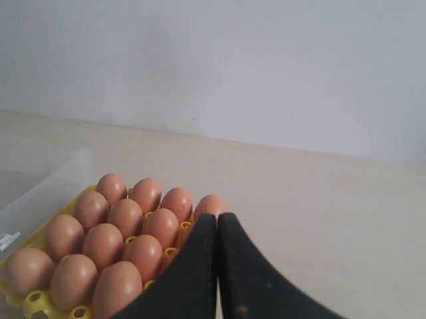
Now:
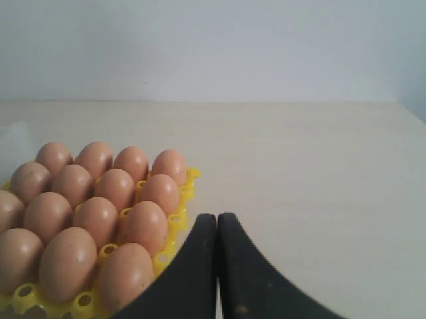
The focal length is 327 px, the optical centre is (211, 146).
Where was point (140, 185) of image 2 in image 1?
[183, 226]
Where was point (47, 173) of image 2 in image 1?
[105, 202]
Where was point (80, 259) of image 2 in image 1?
[129, 293]
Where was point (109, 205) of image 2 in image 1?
[156, 243]
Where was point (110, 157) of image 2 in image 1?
[159, 194]
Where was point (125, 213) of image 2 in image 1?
[168, 252]
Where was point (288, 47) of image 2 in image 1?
[335, 102]
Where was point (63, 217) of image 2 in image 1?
[116, 249]
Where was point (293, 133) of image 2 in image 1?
[332, 187]
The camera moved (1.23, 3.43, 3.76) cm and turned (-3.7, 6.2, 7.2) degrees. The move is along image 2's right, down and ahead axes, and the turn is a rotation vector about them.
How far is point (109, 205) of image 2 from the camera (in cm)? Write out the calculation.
In image 1: (156, 243)
Lens distortion: small
With the camera's turn undone = (156, 243) rotated by (3.7, -6.2, -7.2) degrees = (132, 231)
Parallax in y = 231 - 205 = 26 px
Pixels from centre = 231 - 146 = 85 px
Depth = (focal length * move down - pixels from centre * move ahead) / parallax = (327 * 3.43 - 85 * 3.76) / 26 = (1121.61 - 319.6) / 26 = 802.01 / 26 = 30.8 cm
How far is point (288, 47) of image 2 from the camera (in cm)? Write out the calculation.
In image 1: (335, 102)
Lens distortion: small
With the camera's turn undone = (335, 102) rotated by (3.7, -6.2, -7.2) degrees = (290, 69)
Parallax in y = 69 - 47 = 22 px
Pixels from centre = 69 - 146 = -77 px
Depth = (focal length * move down - pixels from centre * move ahead) / parallax = (327 * 3.43 - (-77) * 3.76) / 22 = (1121.61 - (-289.52)) / 22 = 1411.13 / 22 = 64.1 cm
